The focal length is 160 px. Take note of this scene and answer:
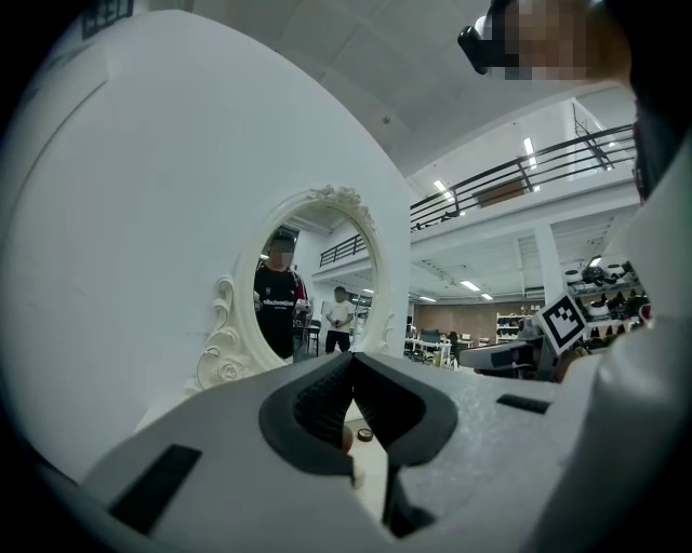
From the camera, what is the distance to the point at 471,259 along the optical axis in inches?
123.94

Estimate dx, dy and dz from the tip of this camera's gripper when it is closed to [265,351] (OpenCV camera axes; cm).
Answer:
(-22.6, 15.1, 27.1)

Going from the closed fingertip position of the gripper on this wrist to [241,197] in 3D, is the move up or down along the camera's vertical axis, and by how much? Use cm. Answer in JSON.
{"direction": "up", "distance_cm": 28.0}

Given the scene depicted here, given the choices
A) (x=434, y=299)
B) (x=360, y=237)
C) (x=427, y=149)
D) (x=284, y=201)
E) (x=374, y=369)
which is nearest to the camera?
(x=374, y=369)

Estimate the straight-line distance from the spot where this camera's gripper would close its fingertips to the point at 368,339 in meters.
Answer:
0.52

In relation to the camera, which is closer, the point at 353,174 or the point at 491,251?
the point at 353,174

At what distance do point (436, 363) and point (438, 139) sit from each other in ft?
20.51

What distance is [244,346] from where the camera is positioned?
0.36 meters

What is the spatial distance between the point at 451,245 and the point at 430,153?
2610 millimetres

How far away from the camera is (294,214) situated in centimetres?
49.1

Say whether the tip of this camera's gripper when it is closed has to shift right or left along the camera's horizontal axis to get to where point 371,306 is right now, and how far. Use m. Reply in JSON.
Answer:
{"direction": "right", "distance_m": 0.087}

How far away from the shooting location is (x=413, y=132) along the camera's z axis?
333.0cm

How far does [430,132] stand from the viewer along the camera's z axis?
304.4 centimetres

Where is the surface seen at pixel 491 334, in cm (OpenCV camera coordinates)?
(556.9, 234.6, 494.4)

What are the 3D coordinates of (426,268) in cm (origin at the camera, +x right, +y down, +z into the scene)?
(194.4, -14.6, 382.9)

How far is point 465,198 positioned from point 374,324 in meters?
3.40

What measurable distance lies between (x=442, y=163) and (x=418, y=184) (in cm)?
105.7

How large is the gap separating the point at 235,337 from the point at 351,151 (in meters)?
0.90

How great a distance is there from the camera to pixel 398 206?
875 mm

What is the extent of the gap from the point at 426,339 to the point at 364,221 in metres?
5.92

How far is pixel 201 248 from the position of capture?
34.4 cm

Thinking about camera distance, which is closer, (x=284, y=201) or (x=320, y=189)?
(x=284, y=201)

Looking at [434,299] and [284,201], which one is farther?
[434,299]

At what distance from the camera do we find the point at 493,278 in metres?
3.82

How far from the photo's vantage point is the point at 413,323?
5996 millimetres

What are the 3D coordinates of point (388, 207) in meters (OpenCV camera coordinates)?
(0.211, -0.347, 0.804)

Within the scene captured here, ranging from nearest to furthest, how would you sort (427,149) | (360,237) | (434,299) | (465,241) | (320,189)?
(320,189) → (360,237) → (465,241) → (427,149) → (434,299)
